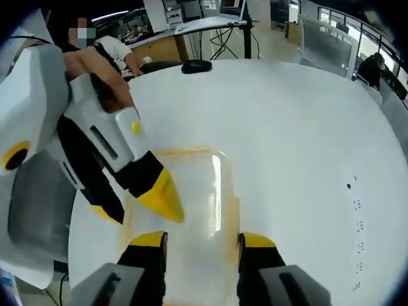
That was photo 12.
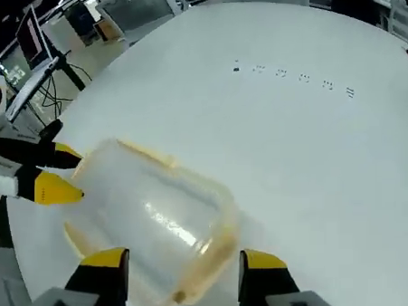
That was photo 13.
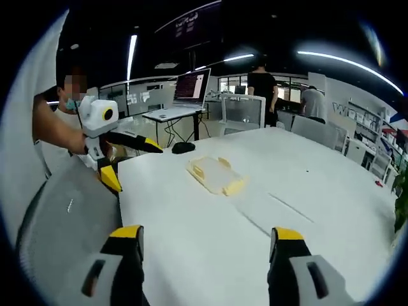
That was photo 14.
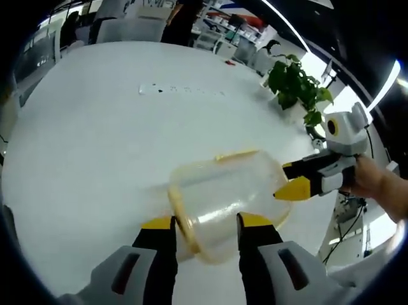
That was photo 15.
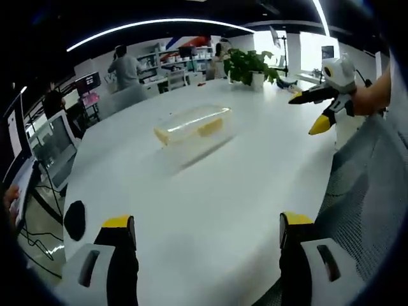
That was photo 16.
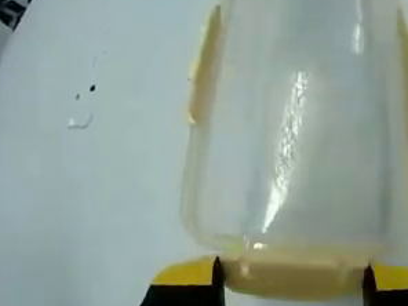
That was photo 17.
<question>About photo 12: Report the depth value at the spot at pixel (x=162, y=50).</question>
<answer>The spot at pixel (x=162, y=50) sits about 135.0 cm away.</answer>
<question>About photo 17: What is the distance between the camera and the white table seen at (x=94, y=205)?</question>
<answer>I'd estimate 32.5 cm.</answer>
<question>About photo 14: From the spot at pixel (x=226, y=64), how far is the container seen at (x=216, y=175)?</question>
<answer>Somewhere around 598.5 cm.</answer>
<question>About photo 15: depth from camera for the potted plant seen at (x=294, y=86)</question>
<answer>Its depth is about 42.4 cm.</answer>
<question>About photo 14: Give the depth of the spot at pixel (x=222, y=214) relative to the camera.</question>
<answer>It's about 27.0 cm away.</answer>
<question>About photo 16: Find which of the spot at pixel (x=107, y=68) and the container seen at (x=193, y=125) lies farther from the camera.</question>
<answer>The spot at pixel (x=107, y=68), by depth.</answer>
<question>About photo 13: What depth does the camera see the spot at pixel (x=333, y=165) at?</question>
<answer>I'd say 18.7 cm.</answer>
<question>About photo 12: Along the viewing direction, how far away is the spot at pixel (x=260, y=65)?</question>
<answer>Somewhere near 42.5 cm.</answer>
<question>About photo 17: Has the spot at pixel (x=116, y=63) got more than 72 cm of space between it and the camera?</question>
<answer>no</answer>
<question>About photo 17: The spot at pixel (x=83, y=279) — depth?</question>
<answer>I'd estimate 31.3 cm.</answer>
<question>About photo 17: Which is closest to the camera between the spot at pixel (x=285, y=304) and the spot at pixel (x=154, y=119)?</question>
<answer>Closer: the spot at pixel (x=285, y=304)</answer>
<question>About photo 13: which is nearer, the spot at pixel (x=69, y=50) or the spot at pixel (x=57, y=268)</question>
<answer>The closer one is the spot at pixel (x=57, y=268).</answer>
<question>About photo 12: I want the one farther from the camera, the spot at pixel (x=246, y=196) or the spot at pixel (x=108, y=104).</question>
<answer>It's the spot at pixel (x=246, y=196).</answer>
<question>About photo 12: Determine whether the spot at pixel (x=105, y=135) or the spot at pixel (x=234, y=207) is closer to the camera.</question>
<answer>The spot at pixel (x=105, y=135) sits closer.</answer>
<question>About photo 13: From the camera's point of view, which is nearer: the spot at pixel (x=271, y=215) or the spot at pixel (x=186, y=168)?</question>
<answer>That's the spot at pixel (x=271, y=215).</answer>
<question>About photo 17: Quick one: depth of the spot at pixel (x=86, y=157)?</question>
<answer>About 35.3 cm.</answer>
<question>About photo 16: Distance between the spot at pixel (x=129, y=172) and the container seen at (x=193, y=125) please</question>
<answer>About 19.4 cm apart.</answer>
